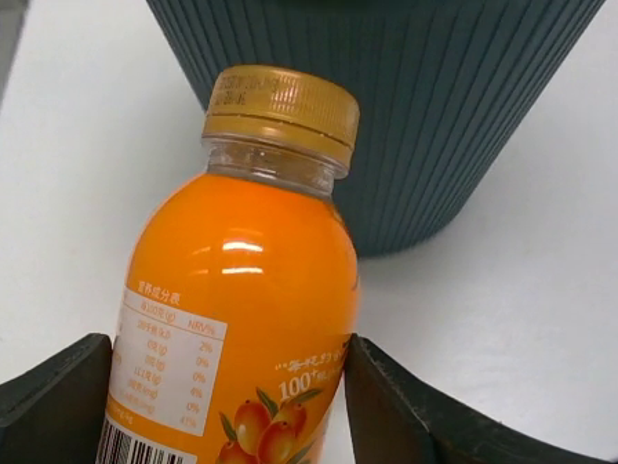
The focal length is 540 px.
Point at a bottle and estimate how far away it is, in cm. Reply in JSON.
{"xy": [236, 316], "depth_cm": 11.4}
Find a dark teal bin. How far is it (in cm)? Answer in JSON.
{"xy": [444, 40], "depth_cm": 15.2}
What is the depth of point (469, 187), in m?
0.290
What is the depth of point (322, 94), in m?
0.125
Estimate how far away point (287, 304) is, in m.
0.117
